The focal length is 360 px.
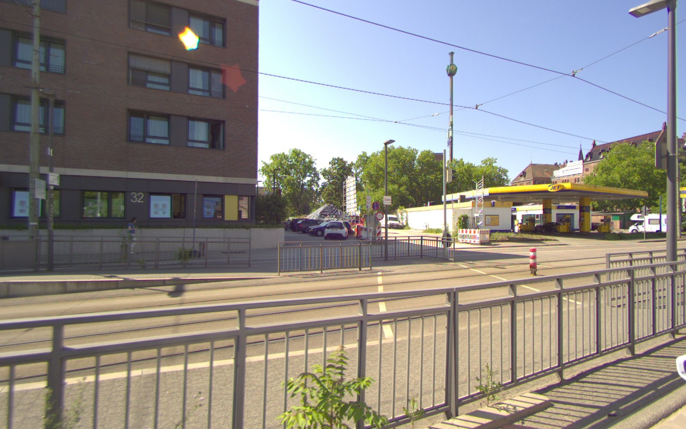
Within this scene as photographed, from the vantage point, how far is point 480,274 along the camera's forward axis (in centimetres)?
1059

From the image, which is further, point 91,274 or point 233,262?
point 233,262

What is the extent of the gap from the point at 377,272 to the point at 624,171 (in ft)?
283

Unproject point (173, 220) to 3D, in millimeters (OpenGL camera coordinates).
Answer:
(-9338, -311, -19949)

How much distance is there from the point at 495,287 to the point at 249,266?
7337mm

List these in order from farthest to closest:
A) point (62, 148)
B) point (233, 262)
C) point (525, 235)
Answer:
point (525, 235) > point (62, 148) > point (233, 262)

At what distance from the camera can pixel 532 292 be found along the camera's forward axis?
7.90 meters

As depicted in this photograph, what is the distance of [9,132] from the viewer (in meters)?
16.8

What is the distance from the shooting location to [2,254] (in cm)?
939

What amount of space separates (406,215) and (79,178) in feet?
165

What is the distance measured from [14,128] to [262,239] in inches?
500

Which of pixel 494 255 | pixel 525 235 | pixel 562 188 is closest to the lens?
pixel 494 255

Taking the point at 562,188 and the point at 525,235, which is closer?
the point at 525,235

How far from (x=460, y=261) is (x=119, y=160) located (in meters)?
17.4

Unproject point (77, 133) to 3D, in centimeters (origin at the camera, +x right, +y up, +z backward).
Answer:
(-1314, 384, -1795)

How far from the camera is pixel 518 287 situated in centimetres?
851

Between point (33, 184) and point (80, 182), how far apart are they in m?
3.70

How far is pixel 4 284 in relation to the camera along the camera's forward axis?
7.70 meters

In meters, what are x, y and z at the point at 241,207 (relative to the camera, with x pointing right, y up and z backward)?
(-6.09, 0.40, -21.69)

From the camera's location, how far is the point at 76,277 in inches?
329

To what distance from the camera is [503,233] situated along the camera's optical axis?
1355 inches

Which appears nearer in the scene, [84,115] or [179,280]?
[179,280]

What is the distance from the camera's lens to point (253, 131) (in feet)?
71.9
